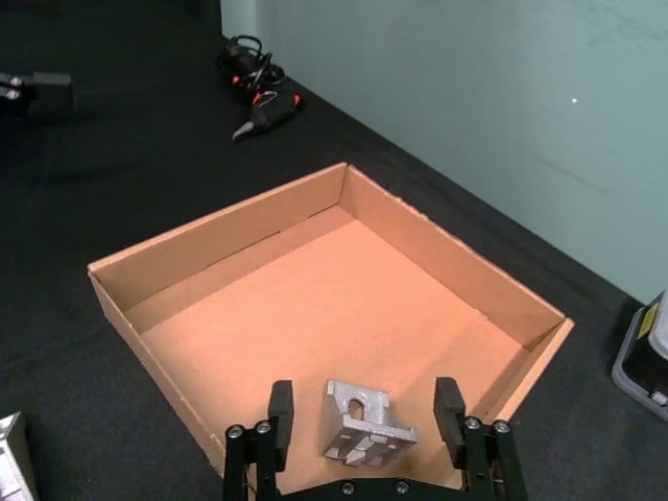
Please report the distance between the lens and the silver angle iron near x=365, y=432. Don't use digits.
Eighteen centimetres

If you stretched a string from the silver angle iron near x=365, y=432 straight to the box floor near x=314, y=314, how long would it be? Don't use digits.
Ten centimetres

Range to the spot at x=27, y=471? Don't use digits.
Seventeen centimetres

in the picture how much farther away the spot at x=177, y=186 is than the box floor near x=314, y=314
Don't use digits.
Seven centimetres

